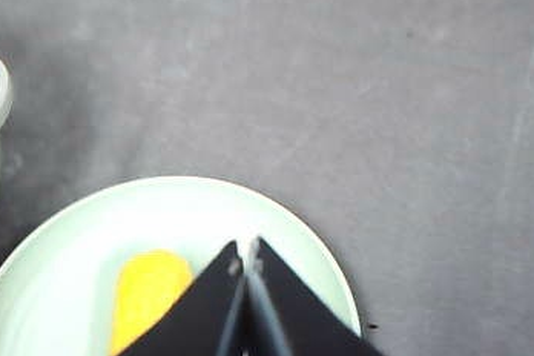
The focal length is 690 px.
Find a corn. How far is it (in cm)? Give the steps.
Location: (146, 296)
Opposite edges: (110, 329), (174, 254)
Size in the image = sqrt((174 - 110)^2 + (329 - 254)^2) = 99 px
Physical size ≈ 5.0 cm
Depth = focal length * physical size / size in the image = 690 * 5.0 / 99 = 34.8 cm
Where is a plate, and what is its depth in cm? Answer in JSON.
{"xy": [49, 324], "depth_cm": 38.0}
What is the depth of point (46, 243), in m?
0.39
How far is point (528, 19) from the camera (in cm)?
55.3
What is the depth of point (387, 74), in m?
0.51
